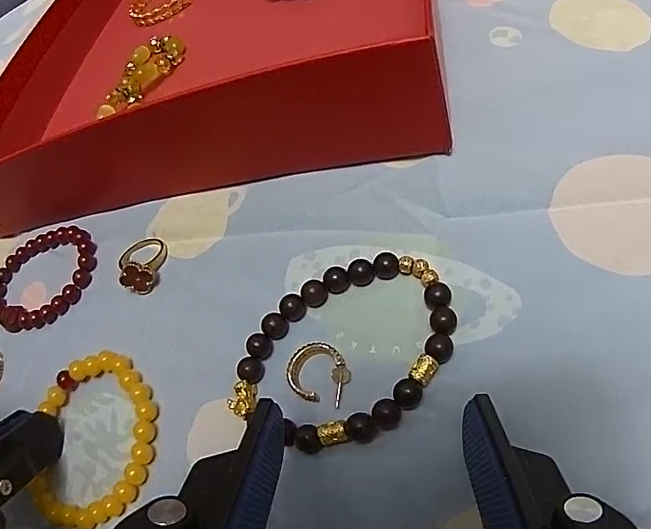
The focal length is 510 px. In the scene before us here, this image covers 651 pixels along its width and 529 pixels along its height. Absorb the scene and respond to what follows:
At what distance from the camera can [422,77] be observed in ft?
0.466

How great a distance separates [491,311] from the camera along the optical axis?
14.1 cm

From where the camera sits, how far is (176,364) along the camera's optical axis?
0.167 m

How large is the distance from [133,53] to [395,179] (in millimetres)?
193

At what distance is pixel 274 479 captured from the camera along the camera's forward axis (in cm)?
10.9

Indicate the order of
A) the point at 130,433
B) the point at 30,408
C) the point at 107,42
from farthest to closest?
the point at 107,42, the point at 30,408, the point at 130,433

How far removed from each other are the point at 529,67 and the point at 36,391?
0.778 ft

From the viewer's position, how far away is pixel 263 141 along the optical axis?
0.173 meters

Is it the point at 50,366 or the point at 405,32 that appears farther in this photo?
the point at 405,32

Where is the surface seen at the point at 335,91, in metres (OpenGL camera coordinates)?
(0.003, 0.052, -0.150)

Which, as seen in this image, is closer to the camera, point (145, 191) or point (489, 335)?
point (489, 335)

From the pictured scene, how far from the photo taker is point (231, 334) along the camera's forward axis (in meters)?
0.166

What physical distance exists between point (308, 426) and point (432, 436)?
1.36 inches

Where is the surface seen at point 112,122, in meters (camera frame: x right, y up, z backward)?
(-0.075, 0.050, -0.165)

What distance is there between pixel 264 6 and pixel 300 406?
0.730ft

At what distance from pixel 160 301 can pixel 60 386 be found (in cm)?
5.3

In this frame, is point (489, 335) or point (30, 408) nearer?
point (489, 335)

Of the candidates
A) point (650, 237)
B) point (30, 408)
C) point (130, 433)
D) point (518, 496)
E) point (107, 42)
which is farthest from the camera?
point (107, 42)

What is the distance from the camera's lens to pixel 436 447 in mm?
128

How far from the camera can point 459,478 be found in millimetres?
122

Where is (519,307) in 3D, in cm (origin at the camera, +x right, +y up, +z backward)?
(5.5, -1.2, -13.9)

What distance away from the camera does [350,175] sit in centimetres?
18.1

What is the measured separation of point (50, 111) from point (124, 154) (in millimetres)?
150
